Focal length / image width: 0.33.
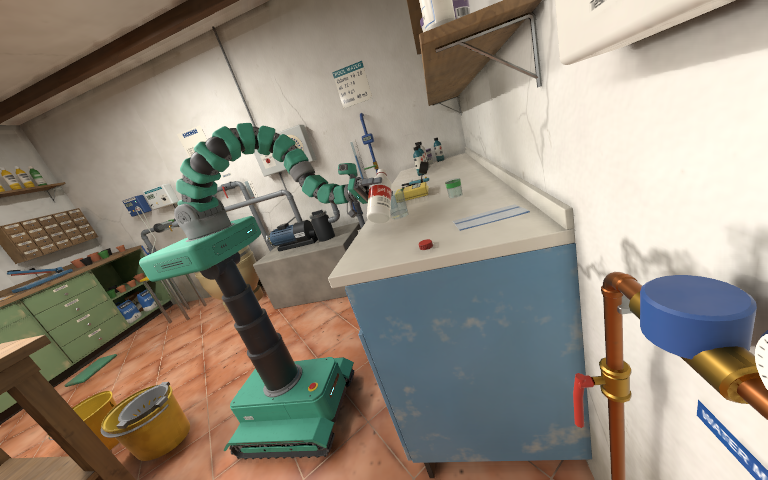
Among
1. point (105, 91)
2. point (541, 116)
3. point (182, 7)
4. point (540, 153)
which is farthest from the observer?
point (105, 91)

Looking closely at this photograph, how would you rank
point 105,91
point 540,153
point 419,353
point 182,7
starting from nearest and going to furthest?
point 540,153 → point 419,353 → point 182,7 → point 105,91

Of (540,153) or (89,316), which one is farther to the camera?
(89,316)

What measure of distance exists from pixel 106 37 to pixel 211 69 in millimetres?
690

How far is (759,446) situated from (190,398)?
245.0 cm

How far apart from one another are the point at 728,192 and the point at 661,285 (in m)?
0.106

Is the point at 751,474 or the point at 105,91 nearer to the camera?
the point at 751,474

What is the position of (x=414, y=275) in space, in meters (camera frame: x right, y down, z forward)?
(0.080, 0.093, 0.736)

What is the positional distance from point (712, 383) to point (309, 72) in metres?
2.895

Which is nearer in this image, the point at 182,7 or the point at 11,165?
the point at 182,7

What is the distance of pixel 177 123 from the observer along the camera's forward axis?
9.276ft

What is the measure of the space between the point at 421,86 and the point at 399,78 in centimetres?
19.8

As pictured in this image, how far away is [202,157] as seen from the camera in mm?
987

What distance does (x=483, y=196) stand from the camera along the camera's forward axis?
1073 millimetres

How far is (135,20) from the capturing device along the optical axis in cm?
205.5

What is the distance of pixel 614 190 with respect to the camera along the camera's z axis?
1.477 feet

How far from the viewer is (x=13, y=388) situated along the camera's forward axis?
1.023m

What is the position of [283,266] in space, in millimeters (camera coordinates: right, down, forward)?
(-904, 238, 2523)

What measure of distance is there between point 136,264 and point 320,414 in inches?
146.42

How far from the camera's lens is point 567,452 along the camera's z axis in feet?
2.903

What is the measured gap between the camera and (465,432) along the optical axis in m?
0.922

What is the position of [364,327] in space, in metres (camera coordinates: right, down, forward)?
(-0.057, 0.257, 0.825)

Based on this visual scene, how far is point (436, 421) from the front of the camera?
0.924 m
